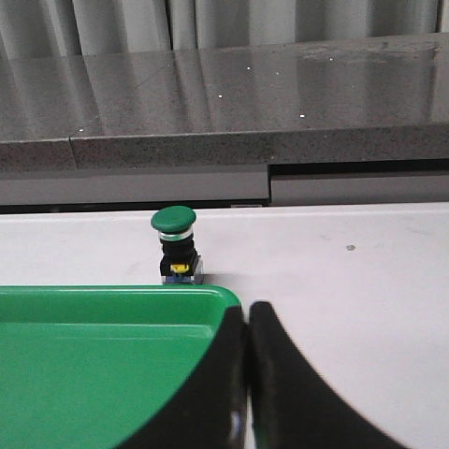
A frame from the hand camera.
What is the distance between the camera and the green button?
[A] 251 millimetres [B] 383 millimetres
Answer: [B]
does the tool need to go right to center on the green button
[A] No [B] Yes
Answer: [A]
